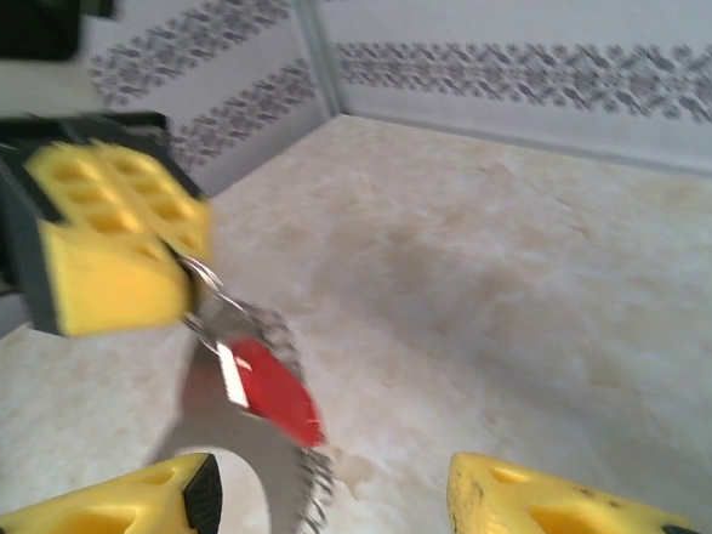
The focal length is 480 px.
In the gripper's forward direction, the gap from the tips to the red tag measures 4.1cm.
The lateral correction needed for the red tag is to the left.
